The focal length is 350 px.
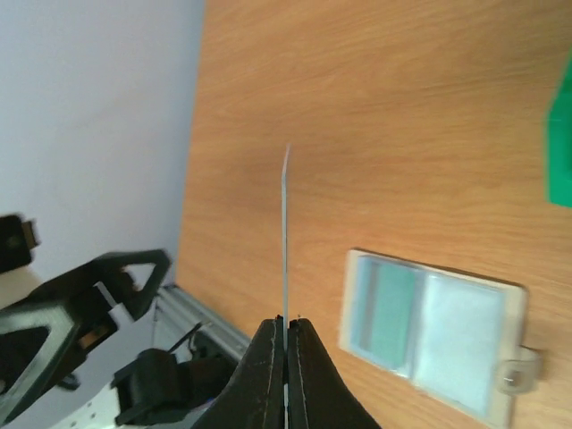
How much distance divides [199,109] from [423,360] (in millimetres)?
570

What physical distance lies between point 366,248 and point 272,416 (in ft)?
1.004

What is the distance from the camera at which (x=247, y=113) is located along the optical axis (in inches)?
21.16

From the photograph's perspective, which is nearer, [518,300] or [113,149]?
[518,300]

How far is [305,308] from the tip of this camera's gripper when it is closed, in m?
0.330

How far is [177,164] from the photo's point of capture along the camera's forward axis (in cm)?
76.2

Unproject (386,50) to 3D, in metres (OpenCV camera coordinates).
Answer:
(0.102, -0.159, 0.345)

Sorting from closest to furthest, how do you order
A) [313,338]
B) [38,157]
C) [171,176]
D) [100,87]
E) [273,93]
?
1. [313,338]
2. [273,93]
3. [38,157]
4. [100,87]
5. [171,176]

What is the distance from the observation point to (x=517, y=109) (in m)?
0.252

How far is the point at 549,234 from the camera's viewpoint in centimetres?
23.3

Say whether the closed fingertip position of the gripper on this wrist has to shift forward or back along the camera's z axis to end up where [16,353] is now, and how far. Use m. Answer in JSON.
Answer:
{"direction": "forward", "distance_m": 0.118}

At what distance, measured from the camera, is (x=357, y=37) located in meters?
0.374

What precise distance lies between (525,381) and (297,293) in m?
0.250

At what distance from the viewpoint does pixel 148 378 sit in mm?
441

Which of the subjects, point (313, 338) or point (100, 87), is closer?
point (313, 338)

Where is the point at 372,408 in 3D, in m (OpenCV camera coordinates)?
(0.085, 0.188, 0.333)

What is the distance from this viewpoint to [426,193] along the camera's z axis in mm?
303

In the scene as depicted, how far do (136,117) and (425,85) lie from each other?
22.80 inches

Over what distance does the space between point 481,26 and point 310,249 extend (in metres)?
0.266

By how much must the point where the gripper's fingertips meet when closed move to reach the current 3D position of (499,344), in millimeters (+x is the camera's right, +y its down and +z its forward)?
(153, 61, 153)

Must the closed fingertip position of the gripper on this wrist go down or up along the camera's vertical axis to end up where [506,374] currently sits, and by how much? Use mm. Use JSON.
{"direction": "down", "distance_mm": 64}

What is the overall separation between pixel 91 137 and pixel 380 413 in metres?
0.650

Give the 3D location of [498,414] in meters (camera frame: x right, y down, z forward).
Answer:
(0.152, 0.143, 0.246)

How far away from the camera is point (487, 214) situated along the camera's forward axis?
26.4cm

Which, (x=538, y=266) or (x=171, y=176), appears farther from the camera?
(x=171, y=176)

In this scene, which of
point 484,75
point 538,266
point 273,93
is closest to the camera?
point 538,266

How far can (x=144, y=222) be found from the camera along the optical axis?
2.418 ft
